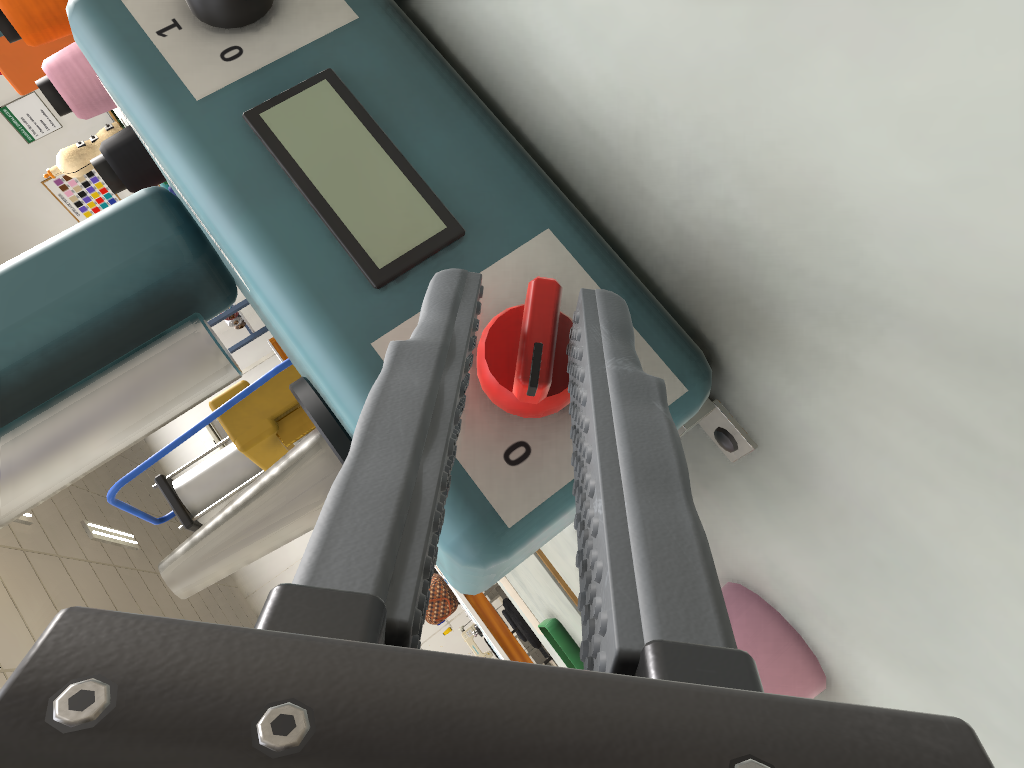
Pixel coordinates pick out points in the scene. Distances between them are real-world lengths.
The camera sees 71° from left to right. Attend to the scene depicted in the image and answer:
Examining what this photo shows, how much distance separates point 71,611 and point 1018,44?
0.123 meters

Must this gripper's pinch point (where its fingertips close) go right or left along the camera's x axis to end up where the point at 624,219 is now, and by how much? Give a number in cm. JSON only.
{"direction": "right", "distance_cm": 2.7}

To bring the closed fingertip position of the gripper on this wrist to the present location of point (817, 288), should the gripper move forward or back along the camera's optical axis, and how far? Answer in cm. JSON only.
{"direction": "back", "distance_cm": 2.0}

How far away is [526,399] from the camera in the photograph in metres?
0.166

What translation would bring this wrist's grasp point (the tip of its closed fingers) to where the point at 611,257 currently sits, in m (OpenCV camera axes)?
(0.025, -0.019, 0.033)

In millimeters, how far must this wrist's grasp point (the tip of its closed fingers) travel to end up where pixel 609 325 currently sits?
27

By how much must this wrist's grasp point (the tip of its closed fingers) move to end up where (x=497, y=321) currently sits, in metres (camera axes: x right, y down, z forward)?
(-0.007, 0.001, 0.009)

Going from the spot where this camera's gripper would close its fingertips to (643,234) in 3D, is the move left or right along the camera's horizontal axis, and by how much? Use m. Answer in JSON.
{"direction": "right", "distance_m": 0.032}

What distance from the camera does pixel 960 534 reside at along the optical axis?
155mm

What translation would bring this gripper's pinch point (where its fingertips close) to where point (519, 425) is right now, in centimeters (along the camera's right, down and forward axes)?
(-0.1, 2.7, 1.3)

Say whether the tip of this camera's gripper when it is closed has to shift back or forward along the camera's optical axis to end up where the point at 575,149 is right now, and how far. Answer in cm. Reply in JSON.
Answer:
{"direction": "forward", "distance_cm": 2.7}

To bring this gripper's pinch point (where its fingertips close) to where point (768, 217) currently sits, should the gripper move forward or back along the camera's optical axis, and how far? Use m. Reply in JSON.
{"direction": "back", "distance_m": 0.020}

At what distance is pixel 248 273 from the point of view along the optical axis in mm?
198

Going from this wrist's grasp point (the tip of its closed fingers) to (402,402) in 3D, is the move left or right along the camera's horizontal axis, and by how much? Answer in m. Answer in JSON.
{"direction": "left", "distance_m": 0.020}

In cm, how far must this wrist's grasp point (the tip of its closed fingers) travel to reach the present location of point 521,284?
2.8

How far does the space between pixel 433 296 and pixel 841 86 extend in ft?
0.270

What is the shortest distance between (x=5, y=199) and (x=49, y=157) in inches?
31.27

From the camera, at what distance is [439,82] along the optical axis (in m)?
0.214

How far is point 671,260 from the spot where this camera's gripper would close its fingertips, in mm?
46

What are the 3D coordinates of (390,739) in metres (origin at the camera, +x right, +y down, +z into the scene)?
(-0.009, 0.027, 0.055)
